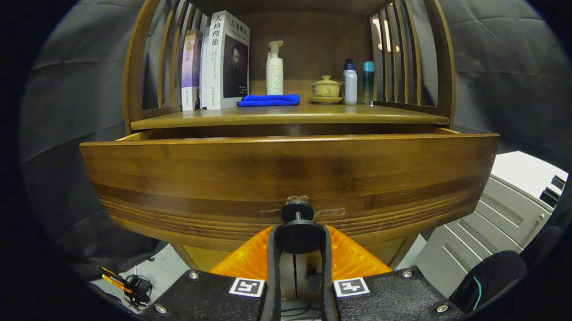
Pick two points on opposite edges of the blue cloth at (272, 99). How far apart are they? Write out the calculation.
Physical size ≈ 14.0 cm
Edges: (239, 101), (299, 99)
Size in the image = √((299 - 239)² + (101 - 99)²) = 60 px
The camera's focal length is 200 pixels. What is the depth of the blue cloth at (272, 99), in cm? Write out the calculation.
Depth = focal length × physical size / size in the image = 200 × 14.0 / 60 = 46.7 cm
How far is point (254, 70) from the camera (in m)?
0.534
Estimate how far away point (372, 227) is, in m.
0.159
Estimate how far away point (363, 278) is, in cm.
6.1
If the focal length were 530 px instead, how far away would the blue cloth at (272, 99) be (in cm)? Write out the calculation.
Depth = focal length × physical size / size in the image = 530 × 14.0 / 60 = 123.7 cm
